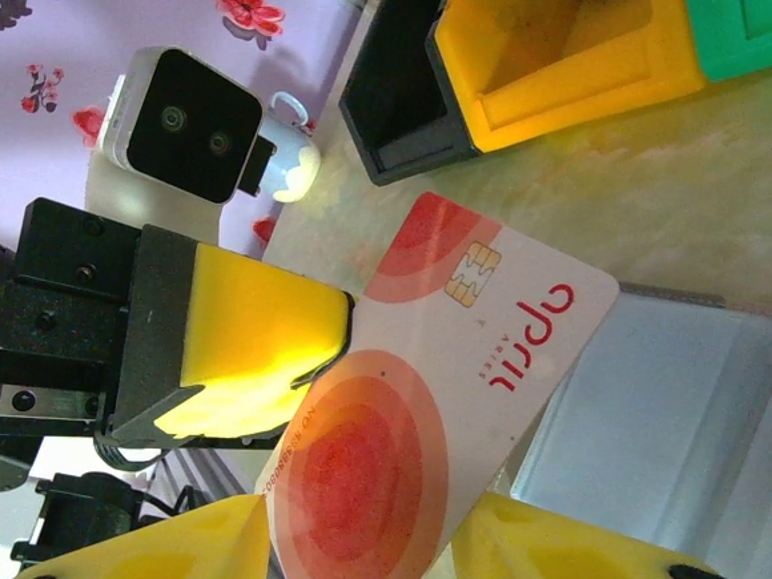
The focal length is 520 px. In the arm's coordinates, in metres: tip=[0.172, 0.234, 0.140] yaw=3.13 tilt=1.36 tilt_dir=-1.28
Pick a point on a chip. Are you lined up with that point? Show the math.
Chip: pixel (474, 272)
Spot straight below the gripper: (377, 521)
Error right in the image ≈ 0.035 m
Error up in the image ≈ 0.035 m
Image right, in the arm's axes = (cos(yaw), sin(yaw)) = (cos(3.13), sin(3.13)) = (-1.000, 0.012)
Image up, in the arm's axes = (-sin(yaw), cos(yaw)) = (-0.012, -1.000)
Move = error right × image right + error up × image up = 0.035 × (-1.000, 0.012) + 0.035 × (-0.012, -1.000) = (-0.035, -0.035) m
Target = tip + move = (0.172, 0.234) + (-0.035, -0.035) = (0.137, 0.199) m
Length of the move = √((-0.035)² + (-0.035)²) = 0.049 m
Lined up (within 0.02 m)? 0.049 ≥ 0.02, so no
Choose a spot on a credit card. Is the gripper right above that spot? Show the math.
Credit card: pixel (454, 380)
Spot straight below the gripper: (377, 521)
Error right in the image ≈ 0.023 m
Error up in the image ≈ 0.018 m
Image right, in the arm's axes = (cos(yaw), sin(yaw)) = (cos(3.13), sin(3.13)) = (-1.000, 0.012)
Image up, in the arm's axes = (-sin(yaw), cos(yaw)) = (-0.012, -1.000)
Move = error right × image right + error up × image up = 0.023 × (-1.000, 0.012) + 0.018 × (-0.012, -1.000) = (-0.023, -0.018) m
Target = tip + move = (0.172, 0.234) + (-0.023, -0.018) = (0.149, 0.216) m
Length of the move = √((-0.023)² + (-0.018)²) = 0.029 m
Lined up (within 0.02 m)? 0.029 ≥ 0.02, so no
